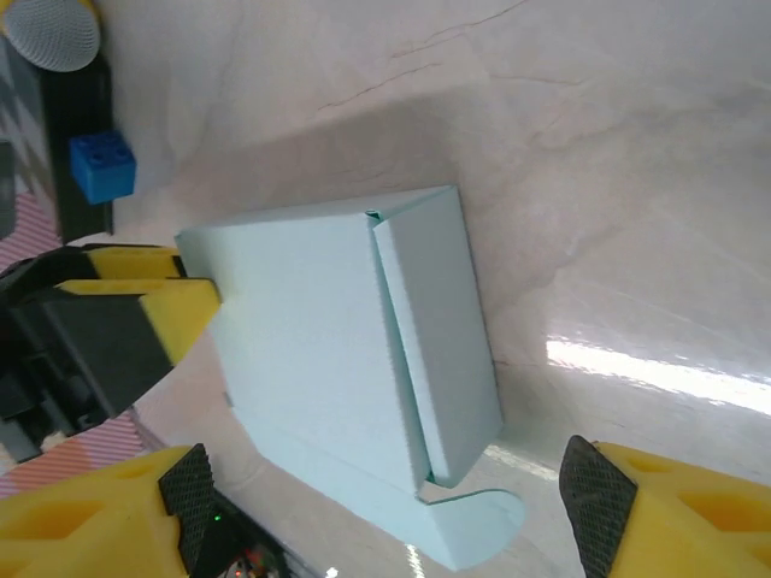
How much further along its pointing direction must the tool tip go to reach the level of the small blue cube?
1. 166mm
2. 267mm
2.
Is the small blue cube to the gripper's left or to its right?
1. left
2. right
1.
